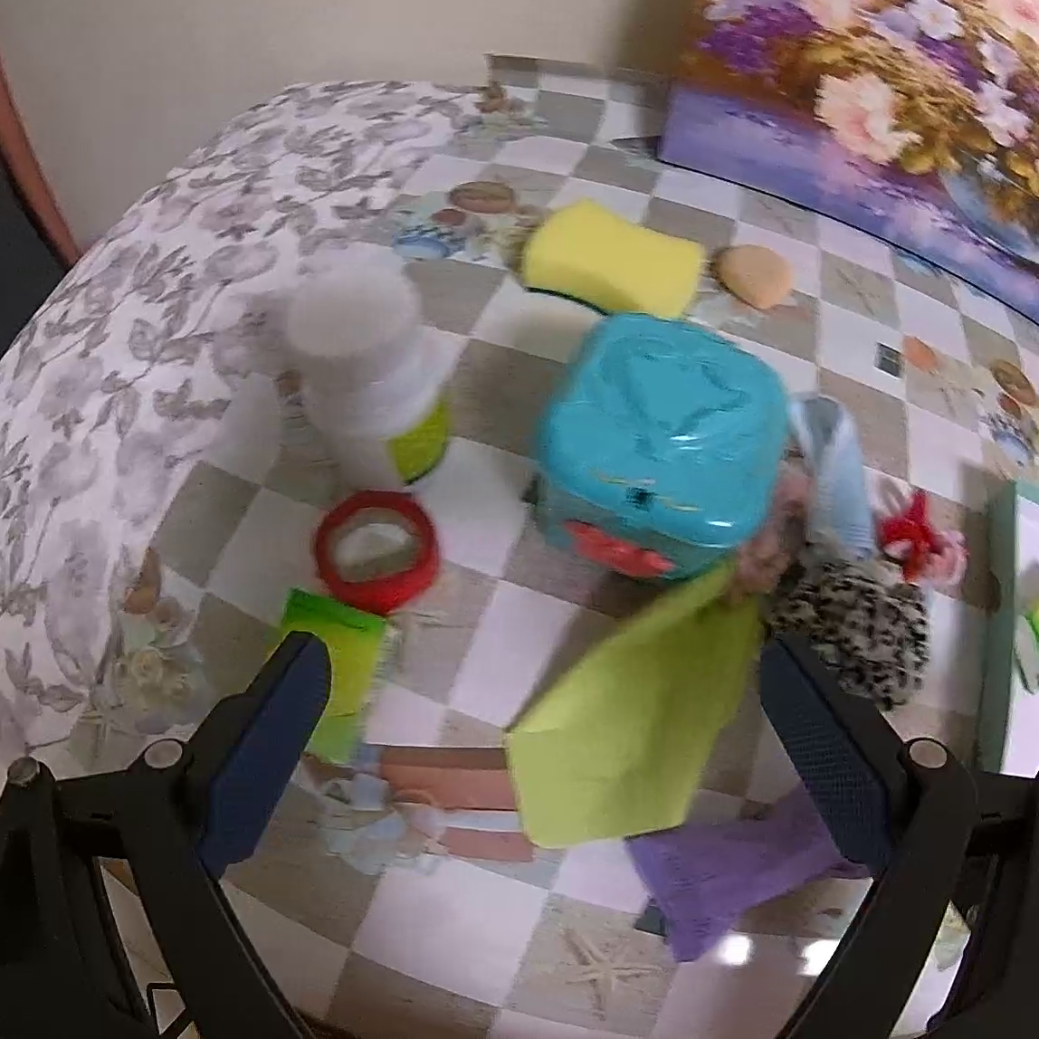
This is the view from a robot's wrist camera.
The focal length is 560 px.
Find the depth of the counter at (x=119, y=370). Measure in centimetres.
29.8 cm
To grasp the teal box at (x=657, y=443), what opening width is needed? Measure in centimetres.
8.1 cm
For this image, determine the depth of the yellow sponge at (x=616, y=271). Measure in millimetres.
292 mm
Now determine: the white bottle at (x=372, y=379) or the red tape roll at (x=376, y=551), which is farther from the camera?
The red tape roll
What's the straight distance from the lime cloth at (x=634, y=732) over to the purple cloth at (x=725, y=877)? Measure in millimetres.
73 mm
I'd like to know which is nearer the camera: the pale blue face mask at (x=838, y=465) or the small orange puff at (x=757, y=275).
The pale blue face mask
